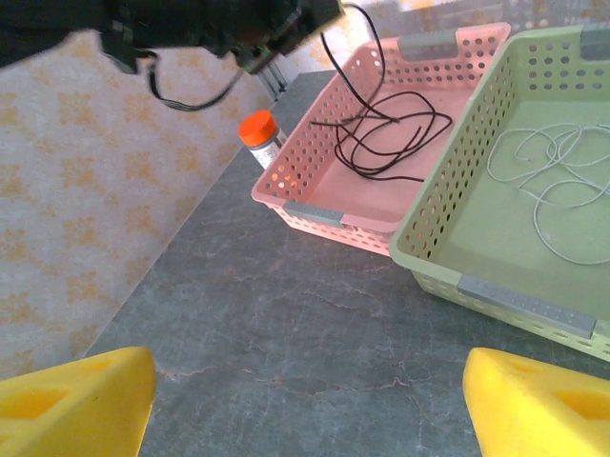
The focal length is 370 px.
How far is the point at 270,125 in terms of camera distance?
487 millimetres

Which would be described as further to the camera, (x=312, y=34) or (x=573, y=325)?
(x=312, y=34)

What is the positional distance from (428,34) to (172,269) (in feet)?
1.597

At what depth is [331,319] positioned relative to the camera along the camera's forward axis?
1.288 feet

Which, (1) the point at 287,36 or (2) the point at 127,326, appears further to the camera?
(2) the point at 127,326

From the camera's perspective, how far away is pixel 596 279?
296 mm

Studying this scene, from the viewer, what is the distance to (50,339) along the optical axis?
0.581 m

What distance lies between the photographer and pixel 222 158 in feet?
2.494

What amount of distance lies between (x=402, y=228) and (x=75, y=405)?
27.6 cm

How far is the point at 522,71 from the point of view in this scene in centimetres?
40.7

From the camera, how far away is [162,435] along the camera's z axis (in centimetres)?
40.5

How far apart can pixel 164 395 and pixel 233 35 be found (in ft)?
1.298

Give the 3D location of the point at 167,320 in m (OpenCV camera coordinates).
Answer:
(-0.195, 0.131, 0.511)

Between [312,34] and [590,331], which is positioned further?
[312,34]

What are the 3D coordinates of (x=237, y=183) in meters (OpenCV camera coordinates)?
(-0.120, -0.071, 0.628)

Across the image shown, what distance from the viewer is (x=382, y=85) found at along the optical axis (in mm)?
568

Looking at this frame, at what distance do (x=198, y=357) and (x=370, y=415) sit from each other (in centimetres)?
22.5
